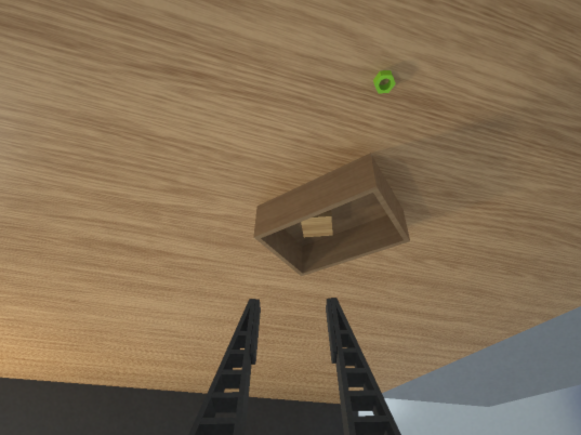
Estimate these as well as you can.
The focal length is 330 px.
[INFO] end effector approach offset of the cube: 17.2cm
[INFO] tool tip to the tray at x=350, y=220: 23.4cm
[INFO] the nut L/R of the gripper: right
